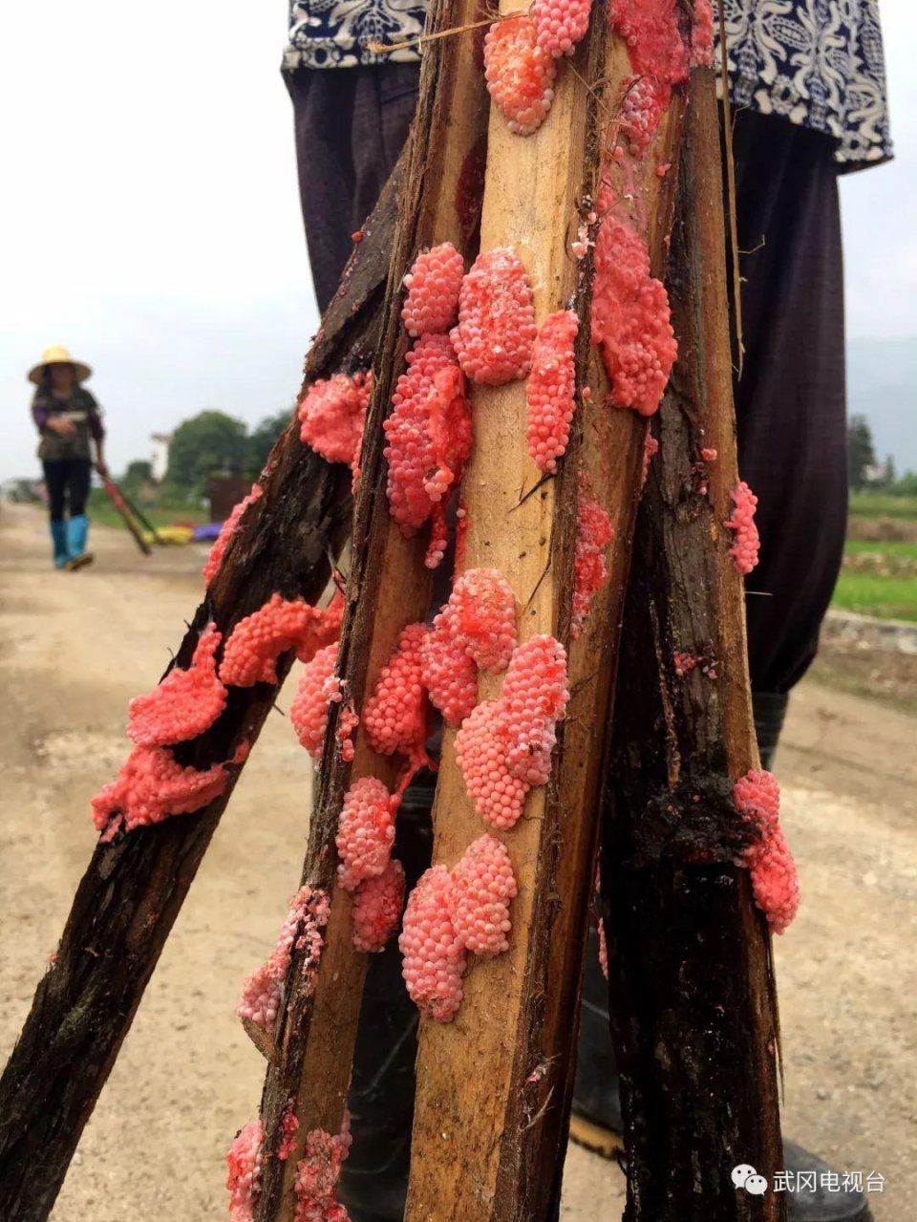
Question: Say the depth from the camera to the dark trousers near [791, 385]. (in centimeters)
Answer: 147

